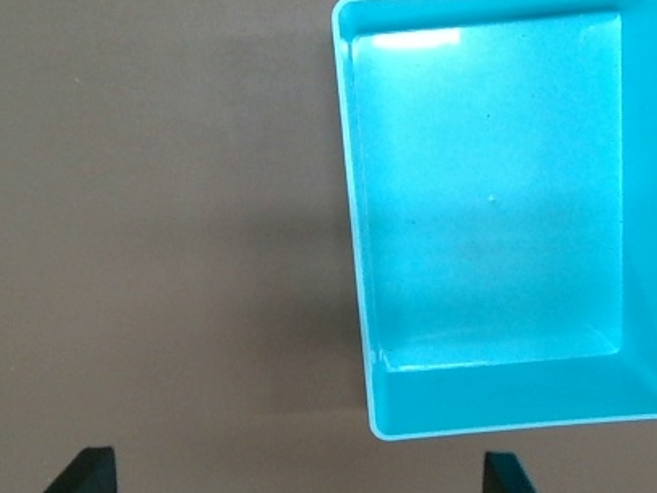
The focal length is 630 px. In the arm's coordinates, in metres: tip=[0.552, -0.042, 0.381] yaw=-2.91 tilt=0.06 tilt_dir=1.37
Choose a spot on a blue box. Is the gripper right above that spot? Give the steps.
Blue box: pixel (520, 113)
Going straight down, the gripper lands at: (341, 233)
Offset right in the image ≈ 0.150 m
Offset up in the image ≈ 0.099 m
Image right, in the arm's axes = (cos(yaw), sin(yaw)) = (cos(-2.91), sin(-2.91)) = (-0.973, -0.230)
Image up, in the arm's axes = (-sin(yaw), cos(yaw)) = (0.230, -0.973)
Move = offset right * image right + offset up * image up = 0.150 * (-0.973, -0.230) + 0.099 * (0.230, -0.973) = (-0.123, -0.131) m
Goal = tip + move = (0.552, -0.042) + (-0.123, -0.131) = (0.429, -0.173) m
Length of the move = sqrt((-0.123)^2 + (-0.131)^2) = 0.180 m
Lined up (within 0.02 m)? 0.180 >= 0.02, so no
